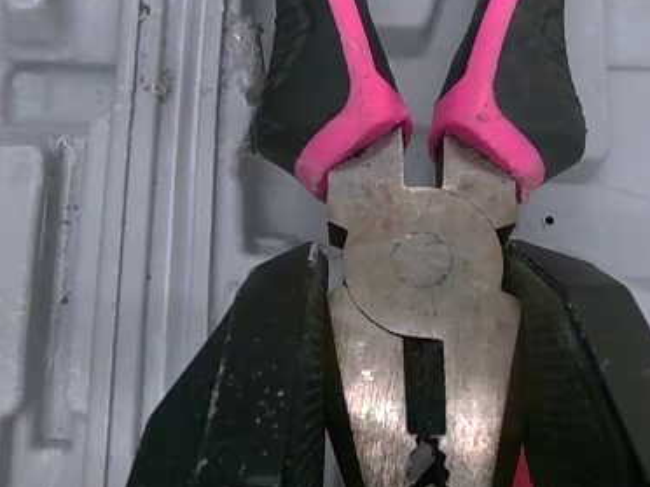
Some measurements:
- How long would a straight line from point (32,302) to point (138,13) be, in millimetres? No need to be exact.
- 54mm
- Estimate how far from the lens point (462,128) is. (Unit: millimetres) No need to be exact.
- 91mm
- How much distance separates the camera from point (245,309), in millimetres? No need to be exact.
- 77mm
- Depth estimate for point (32,77), please. (Unit: millimetres) No need to be exact.
- 134mm
